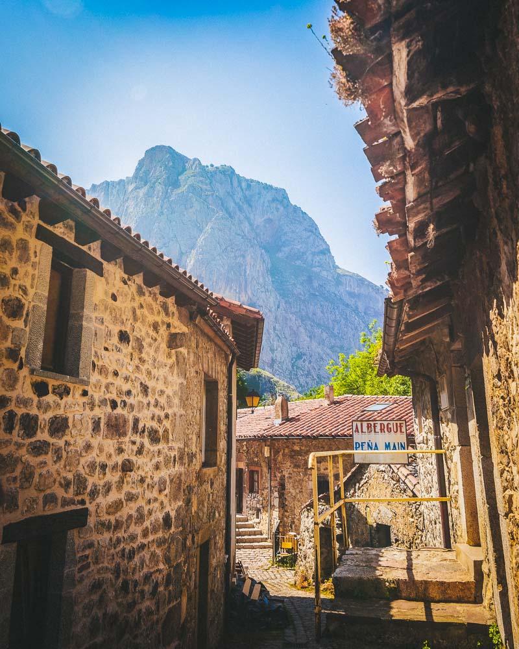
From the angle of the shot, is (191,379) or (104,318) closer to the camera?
(104,318)

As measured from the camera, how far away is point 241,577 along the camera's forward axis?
33.2 feet

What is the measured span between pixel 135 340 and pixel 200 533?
346cm

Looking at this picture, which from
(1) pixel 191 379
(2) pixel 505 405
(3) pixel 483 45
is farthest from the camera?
(1) pixel 191 379

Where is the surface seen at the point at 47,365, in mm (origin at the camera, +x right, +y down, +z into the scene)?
(-1655, 317, 3635)

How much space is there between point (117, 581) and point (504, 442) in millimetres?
3514

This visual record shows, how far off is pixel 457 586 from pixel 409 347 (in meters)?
3.30

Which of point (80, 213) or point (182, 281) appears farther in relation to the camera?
point (182, 281)

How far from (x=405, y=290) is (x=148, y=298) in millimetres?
2776

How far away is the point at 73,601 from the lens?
142 inches

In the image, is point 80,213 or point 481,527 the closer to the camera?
point 80,213

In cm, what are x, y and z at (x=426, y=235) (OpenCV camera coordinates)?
(120, -64, 333)

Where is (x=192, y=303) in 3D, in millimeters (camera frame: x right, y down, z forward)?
(-884, -278, 6125)

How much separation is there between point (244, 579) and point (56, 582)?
297 inches

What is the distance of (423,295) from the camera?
188 inches

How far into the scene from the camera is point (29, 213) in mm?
3352

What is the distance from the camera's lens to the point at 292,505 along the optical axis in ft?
56.1

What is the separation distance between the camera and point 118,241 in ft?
13.5

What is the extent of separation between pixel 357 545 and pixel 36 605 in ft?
31.4

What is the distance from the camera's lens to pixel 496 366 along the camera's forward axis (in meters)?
3.14

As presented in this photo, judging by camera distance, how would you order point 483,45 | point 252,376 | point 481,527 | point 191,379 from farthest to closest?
point 252,376, point 191,379, point 481,527, point 483,45

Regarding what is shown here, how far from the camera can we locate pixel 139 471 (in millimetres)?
4820

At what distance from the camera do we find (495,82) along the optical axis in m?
2.29
